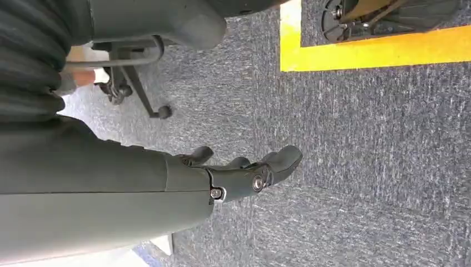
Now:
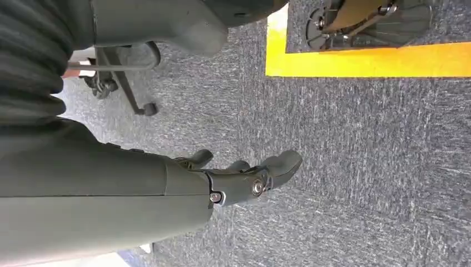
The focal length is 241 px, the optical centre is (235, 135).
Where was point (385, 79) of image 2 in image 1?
[411, 67]
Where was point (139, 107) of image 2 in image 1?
[154, 110]
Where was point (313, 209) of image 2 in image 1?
[336, 208]
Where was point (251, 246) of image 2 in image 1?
[272, 247]
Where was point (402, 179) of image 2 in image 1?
[434, 173]
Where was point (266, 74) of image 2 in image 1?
[281, 70]
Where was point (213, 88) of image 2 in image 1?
[226, 87]
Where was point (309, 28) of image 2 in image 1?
[324, 19]
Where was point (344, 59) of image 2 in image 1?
[364, 49]
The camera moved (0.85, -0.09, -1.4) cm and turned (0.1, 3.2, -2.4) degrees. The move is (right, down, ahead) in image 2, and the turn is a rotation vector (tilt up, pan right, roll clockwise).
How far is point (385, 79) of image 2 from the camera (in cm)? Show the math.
Same point in image 1: (411, 67)
Lens distortion: small
Corrected for the turn = (411, 67) rotated by (-0.1, -3.2, 2.4) degrees = (394, 77)
Shift in x = 394 - 385 = 9 px, too small to triangulate
Depth by eye ≈ 48.6 cm
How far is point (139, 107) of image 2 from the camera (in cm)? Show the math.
Same point in image 1: (154, 110)
Lens distortion: small
Corrected for the turn = (154, 110) rotated by (-0.1, -3.2, 2.4) degrees = (140, 106)
Shift in x = 140 - 139 = 1 px, too small to triangulate
Depth by eye ≈ 109.2 cm
